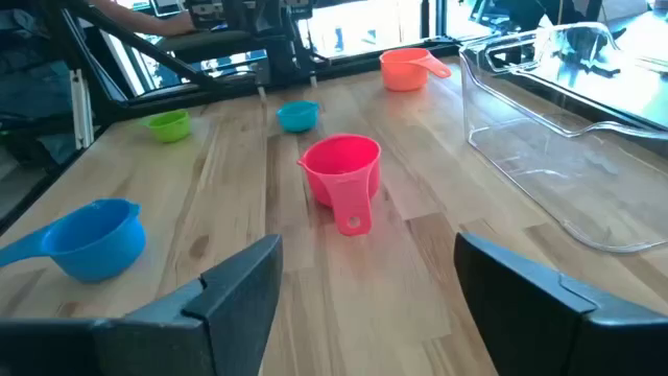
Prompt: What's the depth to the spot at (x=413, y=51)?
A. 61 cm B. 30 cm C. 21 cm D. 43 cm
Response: A.

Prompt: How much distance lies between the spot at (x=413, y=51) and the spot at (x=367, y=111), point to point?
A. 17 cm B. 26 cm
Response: A.

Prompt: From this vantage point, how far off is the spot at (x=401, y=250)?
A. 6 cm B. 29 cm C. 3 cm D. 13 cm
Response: B.

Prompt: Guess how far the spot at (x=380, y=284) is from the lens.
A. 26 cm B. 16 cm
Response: A.

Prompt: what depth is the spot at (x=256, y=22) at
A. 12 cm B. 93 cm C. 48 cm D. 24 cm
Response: C.

